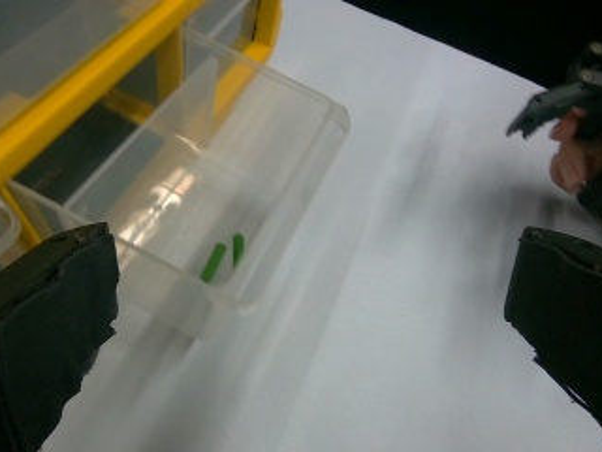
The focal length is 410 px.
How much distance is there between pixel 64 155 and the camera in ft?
0.82

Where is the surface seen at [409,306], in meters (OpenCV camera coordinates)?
(0.071, 0.053, 0.277)

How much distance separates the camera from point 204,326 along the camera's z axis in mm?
183

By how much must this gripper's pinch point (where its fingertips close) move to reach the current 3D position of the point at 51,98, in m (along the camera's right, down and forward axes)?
(-0.095, -0.055, 0.032)

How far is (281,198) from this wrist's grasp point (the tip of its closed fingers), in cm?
5.8

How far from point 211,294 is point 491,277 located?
0.772 feet

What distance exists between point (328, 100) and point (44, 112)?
0.411 feet

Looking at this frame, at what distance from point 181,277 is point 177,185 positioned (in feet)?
0.49

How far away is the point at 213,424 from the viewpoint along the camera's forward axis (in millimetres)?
212

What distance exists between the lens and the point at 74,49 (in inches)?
5.82

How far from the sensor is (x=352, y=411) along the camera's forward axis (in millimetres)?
234

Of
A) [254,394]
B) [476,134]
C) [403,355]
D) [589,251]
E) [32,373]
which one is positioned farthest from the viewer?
[476,134]

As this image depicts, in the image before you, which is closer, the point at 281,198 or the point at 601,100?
the point at 281,198

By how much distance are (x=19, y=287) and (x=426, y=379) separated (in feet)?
0.80

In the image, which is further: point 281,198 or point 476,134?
point 476,134

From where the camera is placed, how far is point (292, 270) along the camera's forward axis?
26.9 centimetres

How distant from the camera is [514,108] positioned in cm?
41.4

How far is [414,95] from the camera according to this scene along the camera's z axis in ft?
1.28

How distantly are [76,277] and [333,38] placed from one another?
39.2 cm

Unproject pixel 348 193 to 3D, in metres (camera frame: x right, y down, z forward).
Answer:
(0.036, -0.025, 0.312)

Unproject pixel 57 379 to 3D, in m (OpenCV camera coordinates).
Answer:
(-0.042, 0.026, 0.066)

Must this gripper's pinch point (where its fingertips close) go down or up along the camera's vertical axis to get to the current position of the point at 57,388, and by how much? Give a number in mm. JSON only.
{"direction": "down", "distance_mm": 20}

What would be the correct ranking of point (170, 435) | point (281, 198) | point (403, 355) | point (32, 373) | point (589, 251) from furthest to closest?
point (403, 355)
point (170, 435)
point (281, 198)
point (589, 251)
point (32, 373)

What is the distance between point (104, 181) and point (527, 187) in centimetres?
33.8

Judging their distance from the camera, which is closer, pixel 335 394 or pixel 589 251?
pixel 589 251

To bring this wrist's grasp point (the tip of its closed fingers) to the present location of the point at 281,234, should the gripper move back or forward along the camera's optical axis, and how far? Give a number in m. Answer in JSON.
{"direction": "forward", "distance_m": 0.047}

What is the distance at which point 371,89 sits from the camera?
0.38 meters
